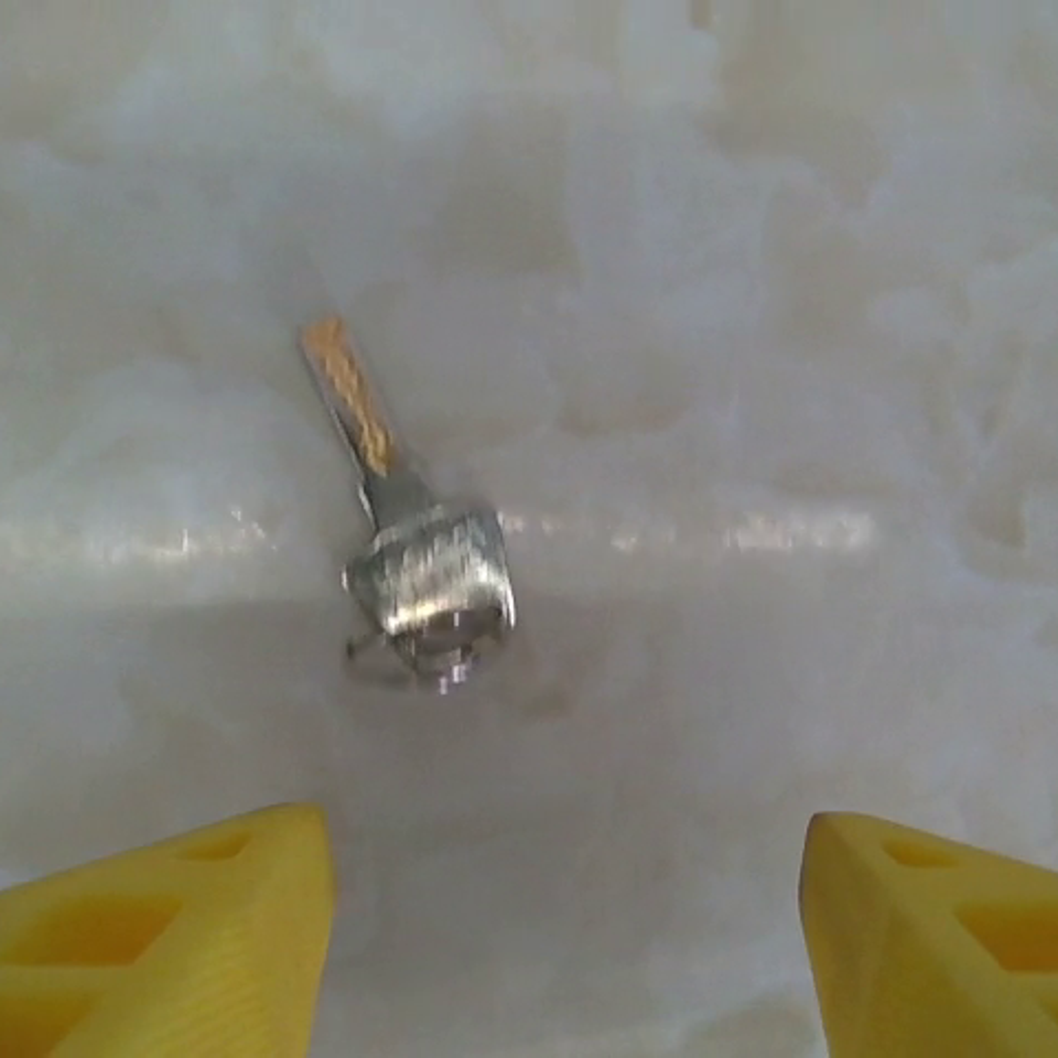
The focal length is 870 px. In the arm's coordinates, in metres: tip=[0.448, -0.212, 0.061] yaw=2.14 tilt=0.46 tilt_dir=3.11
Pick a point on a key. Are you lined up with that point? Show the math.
Key: pixel (430, 583)
Where the gripper would land: (492, 736)
Offset right in the image ≈ -0.010 m
Offset up in the image ≈ 0.024 m
Image right, in the arm's axes = (cos(yaw), sin(yaw)) = (cos(2.14), sin(2.14)) = (-0.539, 0.842)
Image up, in the arm's axes = (-sin(yaw), cos(yaw)) = (-0.842, -0.539)
Move = offset right * image right + offset up * image up = -0.010 * (-0.539, 0.842) + 0.024 * (-0.842, -0.539) = (-0.015, -0.021) m
Goal = tip + move = (0.448, -0.212) + (-0.015, -0.021) = (0.433, -0.233) m
Distance to move = sqrt((-0.015)^2 + (-0.021)^2) = 0.026 m
Lined up (within 0.02 m)? 0.026 >= 0.02, so no
